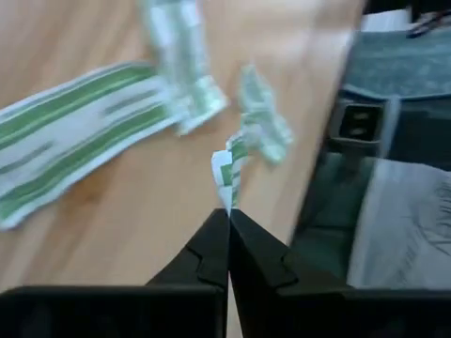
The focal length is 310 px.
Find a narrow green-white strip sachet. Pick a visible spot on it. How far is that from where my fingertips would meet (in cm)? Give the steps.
Where the fingertips would meet: pixel (225, 224), depth ~ 11.0 cm
Narrow green-white strip sachet: pixel (10, 160), depth ~ 9.2 cm
Ahead = object depth - fingertip depth = 9.2 - 11.0 = -1.8 cm
Right of the fingertips ~ -6.7 cm
Down from the fingertips ~ -2.3 cm
Total distance = sqrt(ahead**2 + right**2 + down**2) = sqrt((-1.8)**2 + (-6.7)**2 + (-2.3)**2) = 7.3 cm
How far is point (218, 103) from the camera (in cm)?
16.3
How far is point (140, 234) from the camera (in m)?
0.139
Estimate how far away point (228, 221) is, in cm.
9.1
